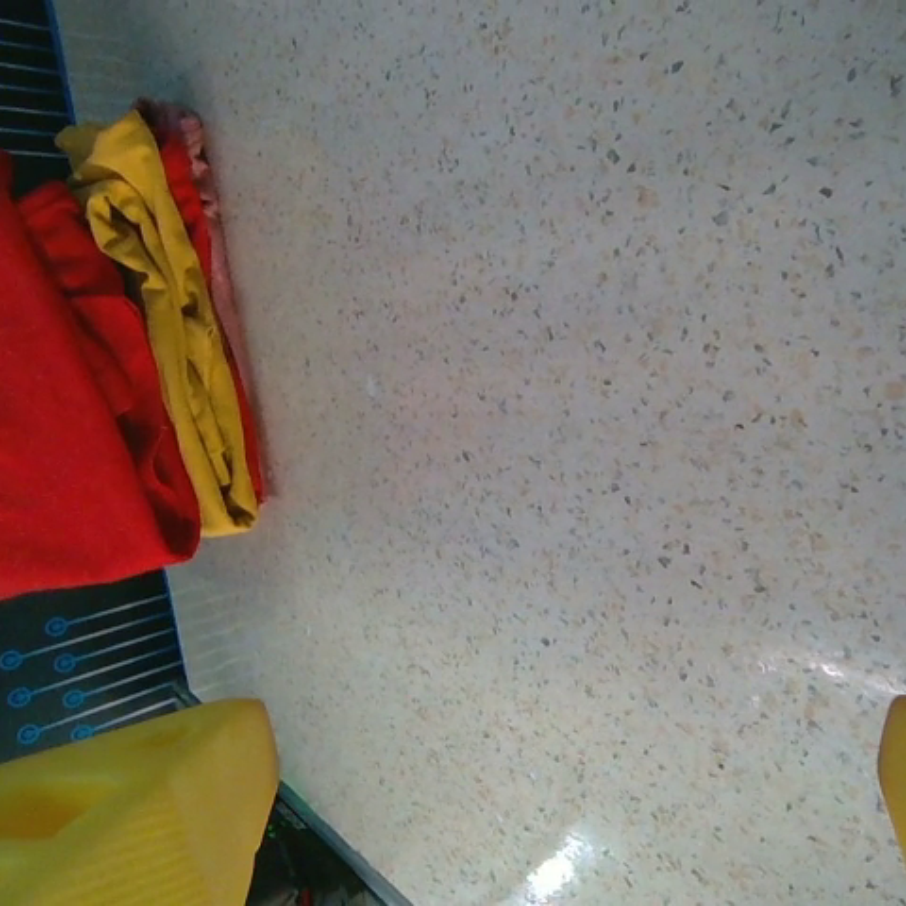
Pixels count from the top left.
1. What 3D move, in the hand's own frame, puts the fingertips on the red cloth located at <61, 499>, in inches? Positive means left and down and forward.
10.4, 4.5, 10.4
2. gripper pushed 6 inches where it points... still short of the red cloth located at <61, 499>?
Yes
